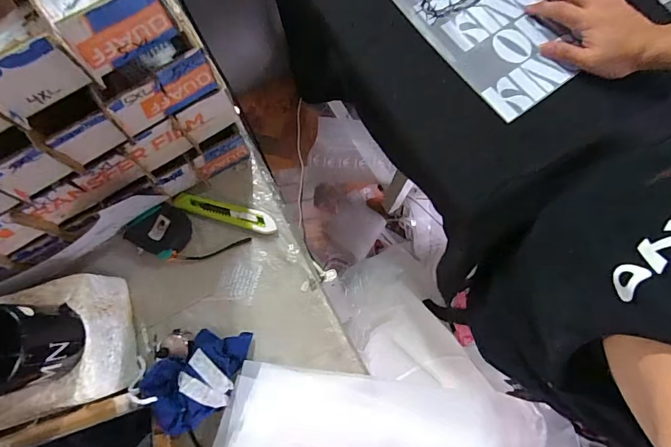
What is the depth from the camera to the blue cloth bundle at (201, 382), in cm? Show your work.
Edges: (151, 409), (252, 333)
Physical span across the view ≈ 16.0 cm
Span in pixels = √((252 − 151)² + (409 − 333)²) = 126 px
Focal length ≈ 400 px
Depth = focal length × physical span ÷ span in pixels = 400 × 16.0 ÷ 126 = 50.8 cm
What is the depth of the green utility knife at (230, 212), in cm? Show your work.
Edges: (172, 198), (277, 230)
Physical span across the view ≈ 16.5 cm
Span in pixels = √((277 − 172)² + (230 − 198)²) = 110 px
Depth = focal length × physical span ÷ span in pixels = 400 × 16.5 ÷ 110 = 60.0 cm
